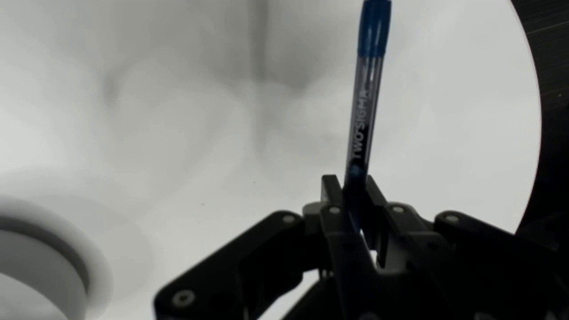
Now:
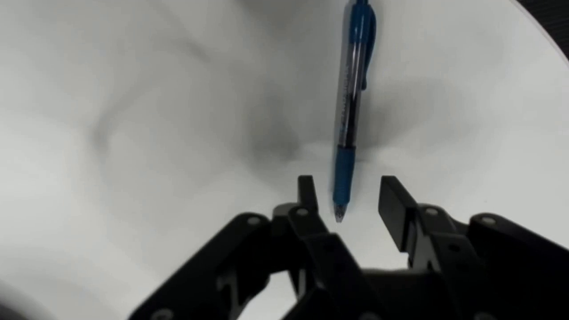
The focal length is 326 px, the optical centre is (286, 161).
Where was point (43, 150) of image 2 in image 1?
[56, 76]
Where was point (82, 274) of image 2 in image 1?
[100, 191]
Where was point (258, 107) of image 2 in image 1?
[239, 24]
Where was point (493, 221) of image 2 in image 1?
on the gripper
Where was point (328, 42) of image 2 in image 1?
out of view
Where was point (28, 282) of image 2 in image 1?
[53, 201]
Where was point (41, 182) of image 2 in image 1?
[57, 106]
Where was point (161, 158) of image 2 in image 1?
[160, 77]
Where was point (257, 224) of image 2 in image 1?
on the gripper
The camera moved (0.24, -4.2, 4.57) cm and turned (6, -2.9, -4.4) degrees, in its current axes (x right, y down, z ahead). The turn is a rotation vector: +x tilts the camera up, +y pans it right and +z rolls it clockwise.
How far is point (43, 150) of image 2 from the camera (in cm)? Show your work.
Same point in image 1: (56, 76)
Lens distortion: small
Corrected for the turn = (56, 76) rotated by (-6, 2.9, 4.4) degrees = (90, 98)
Parallax in y = 98 - 150 = -52 px
Pixels from centre = 98 - 161 = -63 px
Depth = (focal length * move down - pixels from centre * move ahead) / parallax = (326 * (-4.2) - (-63) * 4.57) / (-52) = (-1369.2 - (-287.91)) / (-52) = -1081.29 / (-52) = 20.8 cm
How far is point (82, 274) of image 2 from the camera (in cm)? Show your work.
Same point in image 1: (100, 191)
Lens distortion: small
Corrected for the turn = (100, 191) rotated by (-6, 2.9, 4.4) degrees = (116, 211)
Parallax in y = 211 - 274 = -63 px
Pixels from centre = 211 - 161 = 50 px
Depth = (focal length * move down - pixels from centre * move ahead) / parallax = (326 * (-4.2) - 50 * 4.57) / (-63) = (-1369.2 - 228.5) / (-63) = -1597.7 / (-63) = 25.4 cm
